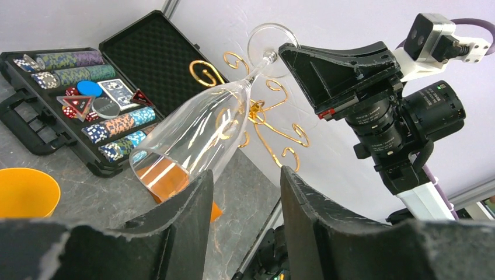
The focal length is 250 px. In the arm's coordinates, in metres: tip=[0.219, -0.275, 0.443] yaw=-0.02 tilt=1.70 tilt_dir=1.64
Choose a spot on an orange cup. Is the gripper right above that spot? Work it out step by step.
Orange cup: pixel (30, 189)
Spot straight below the gripper: below the picture
Gap right in the picture ≈ -0.152 m
Gap up in the picture ≈ 0.112 m
Picture right, in the arm's axes = (cos(yaw), sin(yaw)) = (cos(-0.02), sin(-0.02)) = (1.000, -0.020)
Picture up, in the arm's axes = (-sin(yaw), cos(yaw)) = (0.020, 1.000)
Move = gap right × picture right + gap up × picture up = -0.152 × (1.000, -0.020) + 0.112 × (0.020, 1.000) = (-0.150, 0.115) m
Target = tip + move = (0.219, -0.275) + (-0.150, 0.115) = (0.069, -0.160) m
Distance to move = √((-0.150)² + 0.115²) = 0.189 m
Lined up (within 0.02 m)? 0.189 ≥ 0.02, so no
